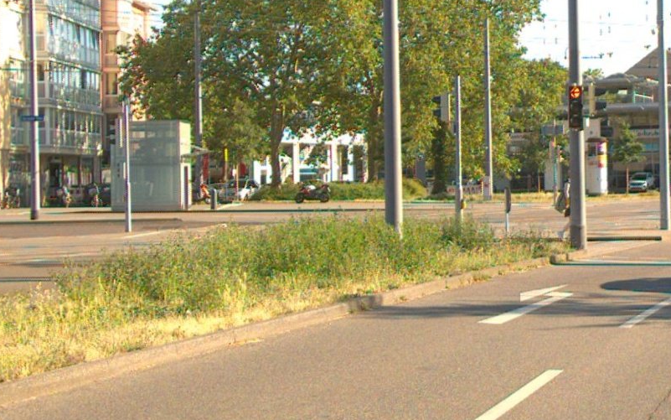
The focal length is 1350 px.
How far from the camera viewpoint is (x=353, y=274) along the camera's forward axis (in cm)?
1890

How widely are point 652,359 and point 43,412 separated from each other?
4.88 m

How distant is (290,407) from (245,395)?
1.66ft

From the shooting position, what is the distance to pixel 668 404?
8755mm

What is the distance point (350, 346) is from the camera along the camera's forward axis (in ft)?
38.6

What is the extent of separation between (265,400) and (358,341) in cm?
312

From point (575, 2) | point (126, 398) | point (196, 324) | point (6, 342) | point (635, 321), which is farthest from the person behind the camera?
point (575, 2)

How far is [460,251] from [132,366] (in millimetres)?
11309

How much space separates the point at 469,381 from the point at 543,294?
6794 millimetres

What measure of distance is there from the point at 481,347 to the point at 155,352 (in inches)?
113

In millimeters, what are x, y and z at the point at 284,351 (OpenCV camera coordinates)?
(-419, 1135, 11569)

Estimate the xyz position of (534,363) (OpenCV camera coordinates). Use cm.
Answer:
(157, 116, 1061)

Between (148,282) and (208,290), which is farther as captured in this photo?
(148,282)

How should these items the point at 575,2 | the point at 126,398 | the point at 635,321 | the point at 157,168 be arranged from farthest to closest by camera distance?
the point at 157,168 → the point at 575,2 → the point at 635,321 → the point at 126,398

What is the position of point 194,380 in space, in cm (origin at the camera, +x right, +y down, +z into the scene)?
(-101, 117, 1004)

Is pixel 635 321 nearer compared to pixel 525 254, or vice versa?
pixel 635 321

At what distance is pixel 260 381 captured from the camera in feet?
32.6

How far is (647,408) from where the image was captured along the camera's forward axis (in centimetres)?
866

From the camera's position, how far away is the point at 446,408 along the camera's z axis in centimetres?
868

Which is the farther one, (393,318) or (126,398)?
(393,318)

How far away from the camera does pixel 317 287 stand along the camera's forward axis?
17.4 meters

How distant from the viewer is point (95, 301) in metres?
14.5

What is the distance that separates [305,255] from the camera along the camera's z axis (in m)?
18.0
